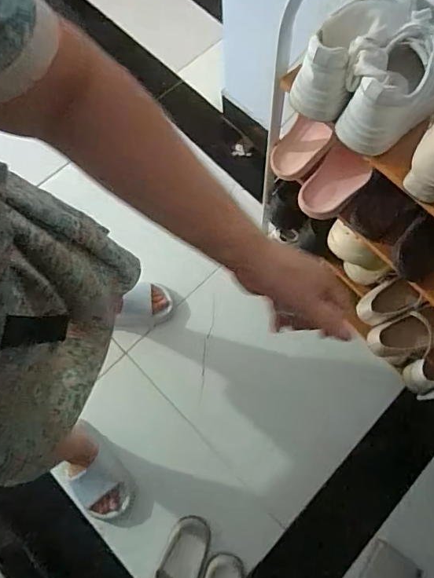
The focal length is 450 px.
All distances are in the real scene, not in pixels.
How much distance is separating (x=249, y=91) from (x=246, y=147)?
234 millimetres

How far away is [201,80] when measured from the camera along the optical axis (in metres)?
1.541

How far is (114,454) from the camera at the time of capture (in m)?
1.221

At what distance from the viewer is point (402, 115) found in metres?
0.567

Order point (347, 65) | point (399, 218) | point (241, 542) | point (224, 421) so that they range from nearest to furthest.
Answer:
point (347, 65), point (399, 218), point (241, 542), point (224, 421)

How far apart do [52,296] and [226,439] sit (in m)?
0.811

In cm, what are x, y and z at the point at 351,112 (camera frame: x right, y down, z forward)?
(18.5, -24.2, 58.8)

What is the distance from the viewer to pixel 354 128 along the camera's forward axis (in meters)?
0.596

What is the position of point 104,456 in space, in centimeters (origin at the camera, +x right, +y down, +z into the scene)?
(-28.4, 42.7, 121.3)

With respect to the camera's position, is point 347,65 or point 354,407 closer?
point 347,65

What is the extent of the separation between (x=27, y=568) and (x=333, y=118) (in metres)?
1.152

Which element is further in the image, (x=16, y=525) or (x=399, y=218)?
(x=16, y=525)

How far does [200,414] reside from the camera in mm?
1276

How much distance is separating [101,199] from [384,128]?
893 mm

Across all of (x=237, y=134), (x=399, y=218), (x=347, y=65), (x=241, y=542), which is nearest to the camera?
(x=347, y=65)

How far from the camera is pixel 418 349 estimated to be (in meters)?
0.921

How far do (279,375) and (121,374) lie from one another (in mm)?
617

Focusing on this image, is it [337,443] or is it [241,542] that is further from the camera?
[337,443]

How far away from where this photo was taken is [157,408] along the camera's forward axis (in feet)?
4.176

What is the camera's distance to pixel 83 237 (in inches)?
27.56

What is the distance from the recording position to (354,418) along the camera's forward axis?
4.941 feet

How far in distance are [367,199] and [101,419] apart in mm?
888

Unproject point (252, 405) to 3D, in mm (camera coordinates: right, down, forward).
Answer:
(131, 416, 1648)
